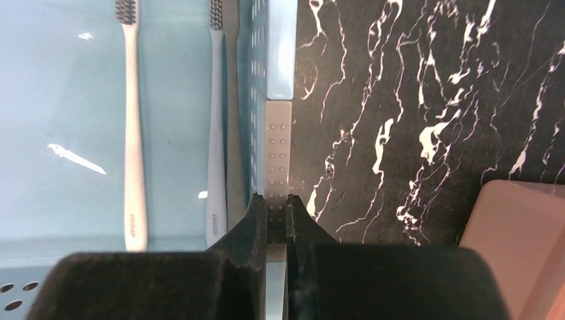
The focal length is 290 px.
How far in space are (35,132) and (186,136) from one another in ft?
0.321

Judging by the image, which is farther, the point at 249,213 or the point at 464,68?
the point at 464,68

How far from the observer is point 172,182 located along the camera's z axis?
0.227 meters

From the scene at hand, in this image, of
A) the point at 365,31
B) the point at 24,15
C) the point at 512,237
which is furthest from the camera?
the point at 512,237

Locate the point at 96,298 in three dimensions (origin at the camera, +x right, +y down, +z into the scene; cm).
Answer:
(-2.0, 1.4, 3.1)

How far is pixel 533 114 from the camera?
30.0cm

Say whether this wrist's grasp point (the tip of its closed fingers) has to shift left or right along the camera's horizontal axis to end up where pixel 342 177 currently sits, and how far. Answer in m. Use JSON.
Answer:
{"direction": "right", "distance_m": 0.057}

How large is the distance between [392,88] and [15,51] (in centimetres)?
27.2

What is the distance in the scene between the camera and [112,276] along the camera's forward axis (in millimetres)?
32

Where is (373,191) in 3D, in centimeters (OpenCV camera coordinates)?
(8.8, 2.7, 28.0)

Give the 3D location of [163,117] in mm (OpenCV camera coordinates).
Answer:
(-88, -33, 211)

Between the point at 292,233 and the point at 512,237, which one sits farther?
the point at 512,237

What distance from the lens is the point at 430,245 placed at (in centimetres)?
32.1

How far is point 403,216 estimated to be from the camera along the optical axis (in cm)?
29.9

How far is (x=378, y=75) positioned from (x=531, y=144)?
8.22 inches

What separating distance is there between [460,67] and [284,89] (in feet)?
0.750

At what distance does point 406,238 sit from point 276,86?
10.40 inches

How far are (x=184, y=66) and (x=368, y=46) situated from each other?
0.146m

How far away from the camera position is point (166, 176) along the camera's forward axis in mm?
225

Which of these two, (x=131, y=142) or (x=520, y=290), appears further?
(x=520, y=290)

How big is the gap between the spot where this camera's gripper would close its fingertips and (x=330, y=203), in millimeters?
133

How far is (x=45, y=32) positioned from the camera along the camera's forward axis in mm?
179

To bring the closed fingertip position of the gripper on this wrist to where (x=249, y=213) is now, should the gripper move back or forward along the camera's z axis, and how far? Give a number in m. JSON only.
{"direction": "back", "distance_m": 0.036}

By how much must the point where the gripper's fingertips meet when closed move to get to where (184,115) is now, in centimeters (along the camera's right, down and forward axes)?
(-7.1, -5.4, 6.5)

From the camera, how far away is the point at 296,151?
248 millimetres

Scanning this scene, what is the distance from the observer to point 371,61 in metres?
0.240

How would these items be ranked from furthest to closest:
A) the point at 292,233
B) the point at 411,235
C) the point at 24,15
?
1. the point at 411,235
2. the point at 24,15
3. the point at 292,233
